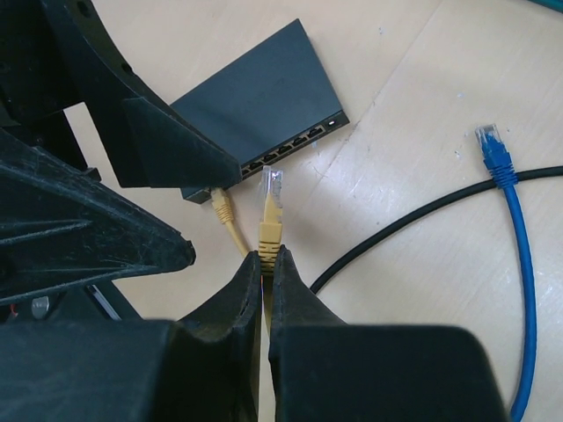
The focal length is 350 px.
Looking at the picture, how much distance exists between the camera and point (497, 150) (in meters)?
0.224

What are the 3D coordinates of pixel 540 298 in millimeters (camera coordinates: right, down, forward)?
(159, 53, 213)

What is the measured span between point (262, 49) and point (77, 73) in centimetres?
17.3

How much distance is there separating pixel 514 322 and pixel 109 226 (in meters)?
0.236

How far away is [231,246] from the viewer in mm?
310

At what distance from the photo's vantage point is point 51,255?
0.435 ft

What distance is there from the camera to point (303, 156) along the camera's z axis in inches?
11.68

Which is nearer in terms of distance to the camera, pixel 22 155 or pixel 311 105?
pixel 22 155

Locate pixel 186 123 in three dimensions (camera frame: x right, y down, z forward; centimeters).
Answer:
(-5.0, -4.7, 18.2)

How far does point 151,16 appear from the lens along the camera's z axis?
0.410 m

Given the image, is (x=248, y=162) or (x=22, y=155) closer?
(x=22, y=155)

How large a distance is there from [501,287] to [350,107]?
0.172 m

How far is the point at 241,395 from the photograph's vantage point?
0.205ft

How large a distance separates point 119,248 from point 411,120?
0.739 ft

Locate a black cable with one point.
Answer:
(422, 214)

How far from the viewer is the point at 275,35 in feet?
0.982

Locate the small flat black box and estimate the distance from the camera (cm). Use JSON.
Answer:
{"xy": [255, 98], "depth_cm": 29.7}

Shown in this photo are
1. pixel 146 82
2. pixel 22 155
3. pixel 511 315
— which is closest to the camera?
pixel 22 155

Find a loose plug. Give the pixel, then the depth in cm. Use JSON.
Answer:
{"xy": [489, 145], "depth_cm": 22.7}

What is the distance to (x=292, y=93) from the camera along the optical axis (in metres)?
0.282
